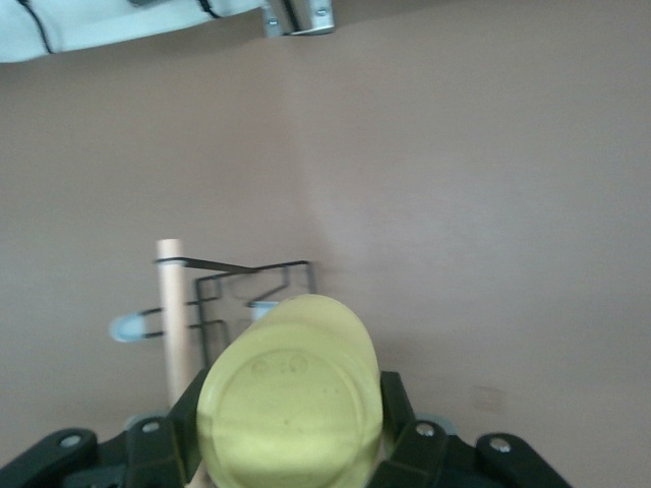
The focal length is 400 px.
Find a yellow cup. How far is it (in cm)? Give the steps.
Location: (290, 409)
Opposite edges: (201, 391), (379, 391)
Size in the image = 379 - 201 = 178 px
Actual size: about 5.6 cm
Distance = focal length * actual size / size in the image = 400 * 5.6 / 178 = 12.6 cm
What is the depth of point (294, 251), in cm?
43.2
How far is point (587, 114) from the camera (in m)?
0.398
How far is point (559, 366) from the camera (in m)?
0.378
